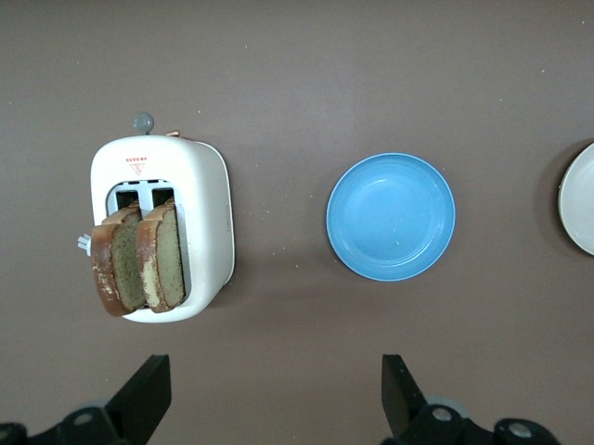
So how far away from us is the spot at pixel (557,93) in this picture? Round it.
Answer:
Roughly 21 in
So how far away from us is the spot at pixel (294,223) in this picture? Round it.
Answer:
Roughly 23 in
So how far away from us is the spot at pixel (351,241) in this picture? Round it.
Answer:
Roughly 22 in
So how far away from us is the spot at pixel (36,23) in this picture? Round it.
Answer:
Roughly 21 in
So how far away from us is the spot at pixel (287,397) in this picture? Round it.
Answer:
Roughly 24 in
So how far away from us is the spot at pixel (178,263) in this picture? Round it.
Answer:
Roughly 16 in
